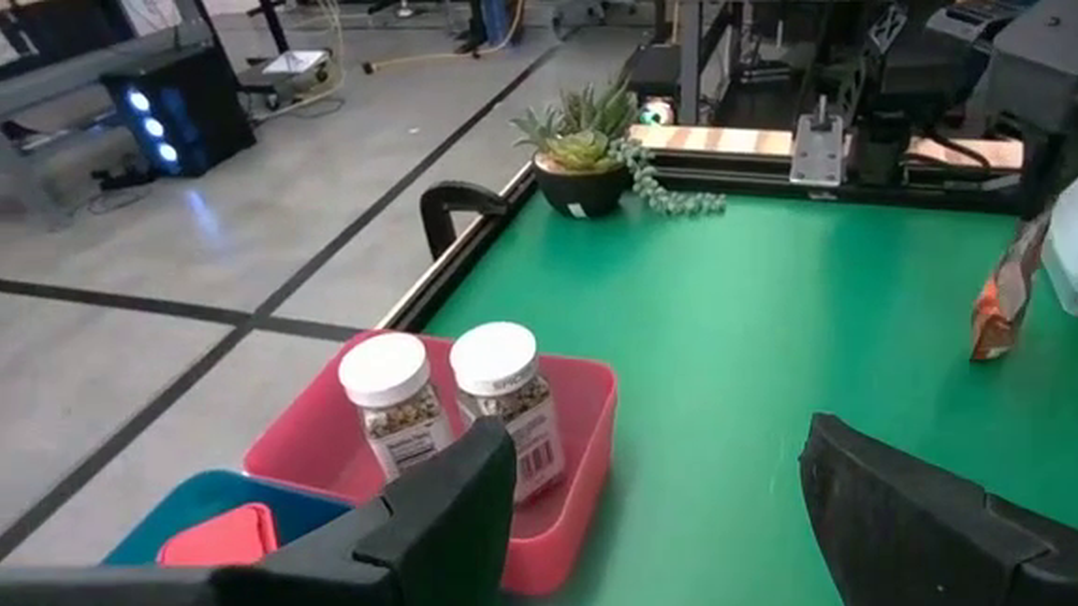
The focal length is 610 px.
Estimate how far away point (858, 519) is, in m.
0.085
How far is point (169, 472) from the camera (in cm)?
158.9
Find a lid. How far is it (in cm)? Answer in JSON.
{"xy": [384, 363], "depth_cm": 33.0}
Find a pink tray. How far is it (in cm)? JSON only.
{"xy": [309, 451], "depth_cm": 36.9}
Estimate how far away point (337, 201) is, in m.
2.767
